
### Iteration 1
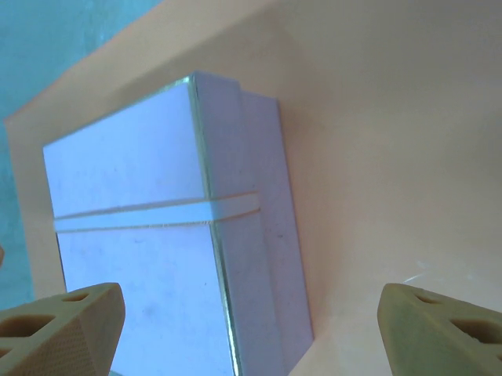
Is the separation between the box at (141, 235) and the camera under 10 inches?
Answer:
yep
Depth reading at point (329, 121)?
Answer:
about 6.4 inches

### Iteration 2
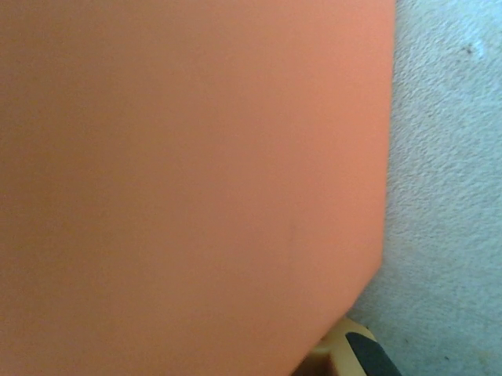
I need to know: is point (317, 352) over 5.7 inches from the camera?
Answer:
nope

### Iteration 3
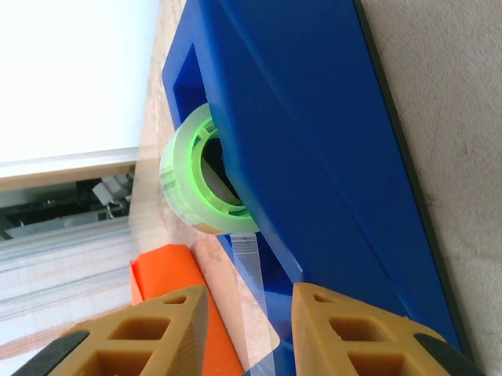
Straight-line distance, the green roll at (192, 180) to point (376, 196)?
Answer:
about 2.3 inches
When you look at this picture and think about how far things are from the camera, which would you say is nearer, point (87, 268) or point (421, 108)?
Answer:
point (421, 108)
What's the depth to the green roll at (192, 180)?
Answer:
about 3.6 inches

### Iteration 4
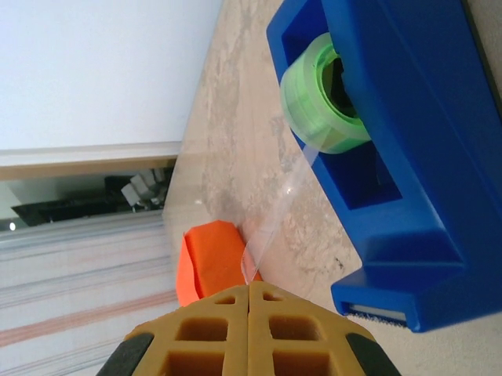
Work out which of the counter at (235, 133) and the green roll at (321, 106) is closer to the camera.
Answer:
the green roll
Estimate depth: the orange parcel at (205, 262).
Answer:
about 13.6 inches
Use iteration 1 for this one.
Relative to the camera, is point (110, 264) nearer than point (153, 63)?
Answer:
yep
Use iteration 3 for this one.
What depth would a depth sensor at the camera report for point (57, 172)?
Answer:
about 26.0 inches
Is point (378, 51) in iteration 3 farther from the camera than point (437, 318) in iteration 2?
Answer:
yep
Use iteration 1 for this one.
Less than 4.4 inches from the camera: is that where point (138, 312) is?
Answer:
nope
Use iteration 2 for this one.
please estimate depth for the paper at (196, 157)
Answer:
about 1.8 inches
